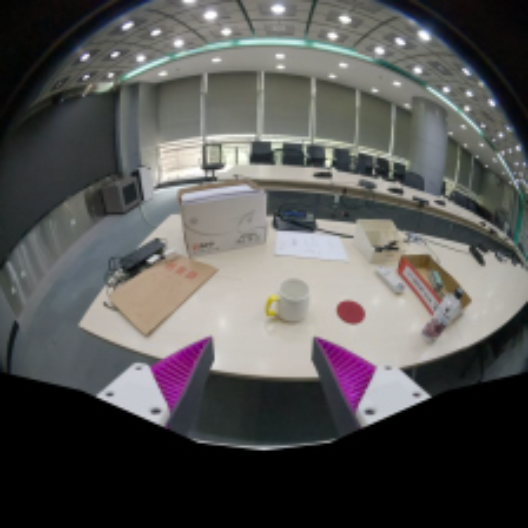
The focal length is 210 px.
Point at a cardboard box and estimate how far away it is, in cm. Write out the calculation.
Pixel: (227, 215)
Opposite edges: (181, 223), (265, 209)
Size in pixels = sqrt((265 - 181)**2 + (223 - 209)**2) = 85 px
True size ~ 31.0 cm
Depth = focal length * true size / size in pixels = 210 * 31.0 / 85 = 76.6 cm
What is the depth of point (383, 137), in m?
4.615
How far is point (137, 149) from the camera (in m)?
3.223
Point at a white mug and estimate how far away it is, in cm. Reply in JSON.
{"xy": [293, 300], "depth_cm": 48.1}
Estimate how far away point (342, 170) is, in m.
4.404
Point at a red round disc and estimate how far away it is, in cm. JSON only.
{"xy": [350, 312], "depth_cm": 55.2}
